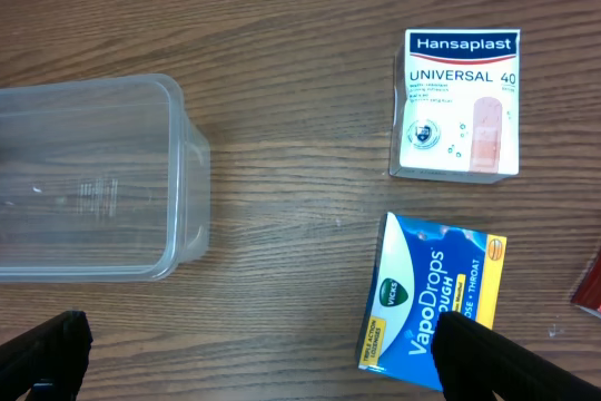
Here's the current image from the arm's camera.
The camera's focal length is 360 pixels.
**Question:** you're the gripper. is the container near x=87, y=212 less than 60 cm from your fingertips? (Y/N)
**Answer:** Y.

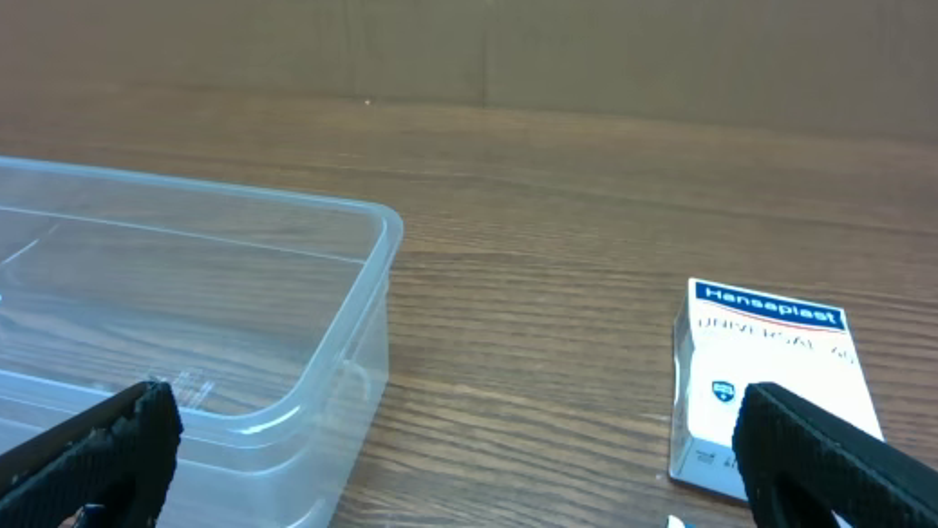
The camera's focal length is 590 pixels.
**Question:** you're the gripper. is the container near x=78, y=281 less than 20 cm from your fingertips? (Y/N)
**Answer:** N.

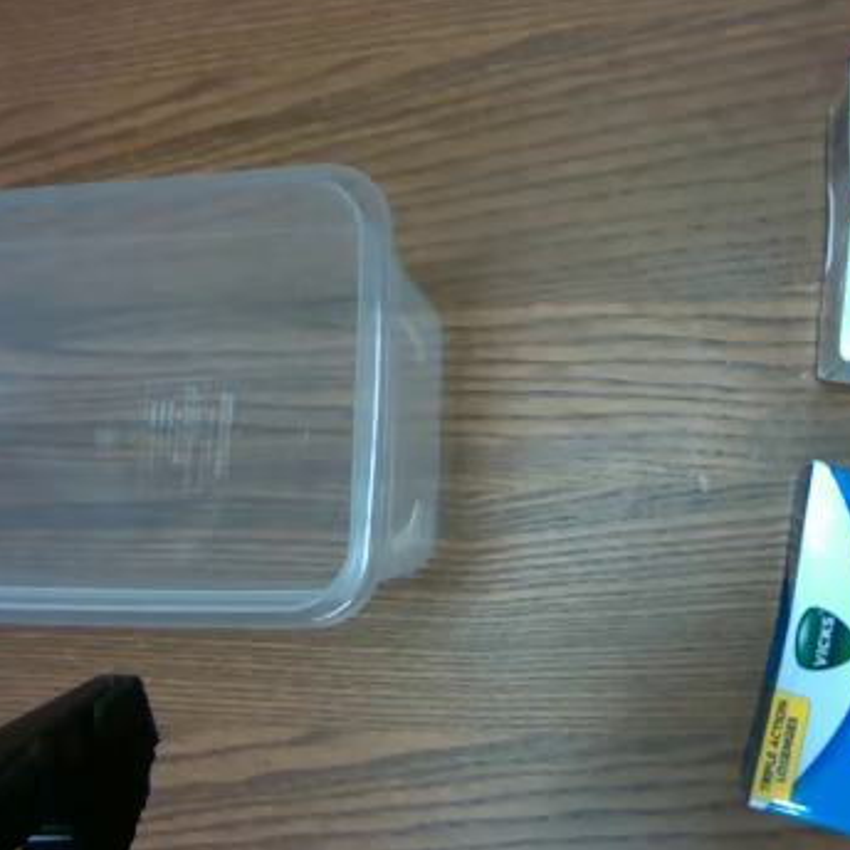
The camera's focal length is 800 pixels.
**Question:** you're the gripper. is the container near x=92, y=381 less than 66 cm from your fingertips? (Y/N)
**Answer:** Y.

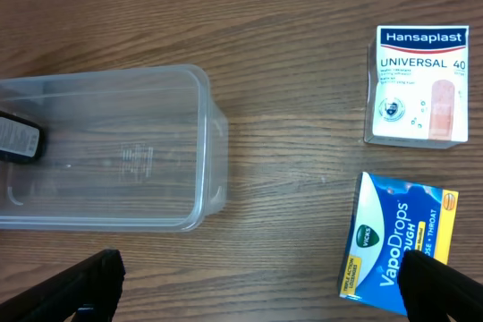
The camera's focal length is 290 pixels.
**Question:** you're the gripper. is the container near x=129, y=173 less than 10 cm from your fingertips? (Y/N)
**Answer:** N.

